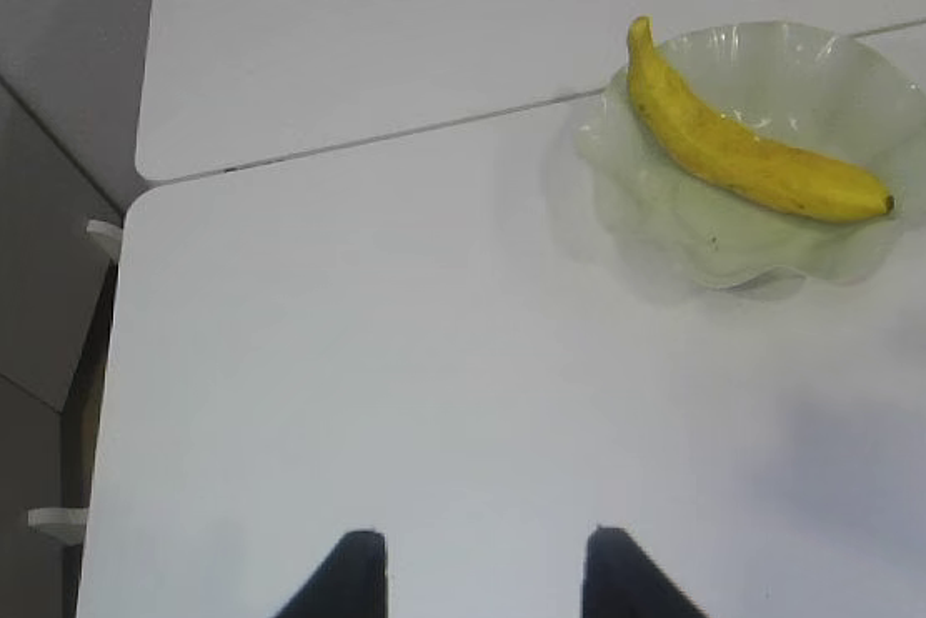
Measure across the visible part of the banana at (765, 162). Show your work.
Physical size ~ 17.3 cm
Endpoints: (628, 67), (848, 220)
Apparent size = sqrt((848 - 628)**2 + (220 - 67)**2) = 268 px
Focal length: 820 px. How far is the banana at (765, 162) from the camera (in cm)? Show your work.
Depth = focal length * physical size / apparent size = 820 * 17.3 / 268 = 52.9 cm
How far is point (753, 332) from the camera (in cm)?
51.4
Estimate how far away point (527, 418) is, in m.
0.51
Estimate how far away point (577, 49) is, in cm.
66.3
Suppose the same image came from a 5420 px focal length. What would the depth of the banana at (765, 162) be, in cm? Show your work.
Depth = focal length * physical size / apparent size = 5420 * 17.3 / 268 = 349.9 cm
